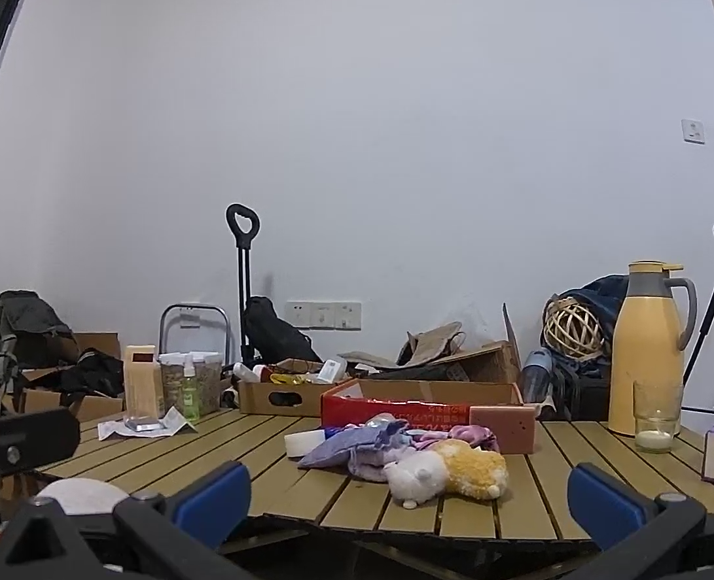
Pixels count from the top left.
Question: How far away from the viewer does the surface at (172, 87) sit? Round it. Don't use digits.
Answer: one hundred seventy-nine centimetres

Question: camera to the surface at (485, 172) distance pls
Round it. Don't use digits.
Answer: one hundred fifty-one centimetres

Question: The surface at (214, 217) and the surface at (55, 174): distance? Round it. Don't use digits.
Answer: ninety-four centimetres

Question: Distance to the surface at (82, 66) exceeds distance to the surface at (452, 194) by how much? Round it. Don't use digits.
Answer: thirty-eight centimetres

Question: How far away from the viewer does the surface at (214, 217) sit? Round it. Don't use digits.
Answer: one hundred seventy centimetres

